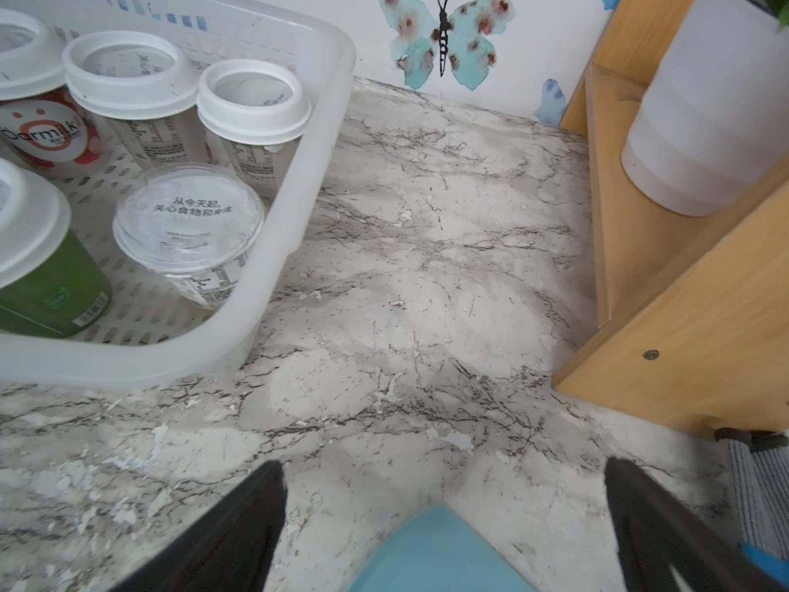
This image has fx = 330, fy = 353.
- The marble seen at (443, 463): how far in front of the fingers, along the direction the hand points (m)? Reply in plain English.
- The approach-axis offset between the TCP and the marble seen at (443, 463) is 0.079 metres.
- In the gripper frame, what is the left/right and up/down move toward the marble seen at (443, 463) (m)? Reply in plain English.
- To center the marble seen at (443, 463) on the tool axis, the gripper moves 0.002 metres right and 0.094 metres down.
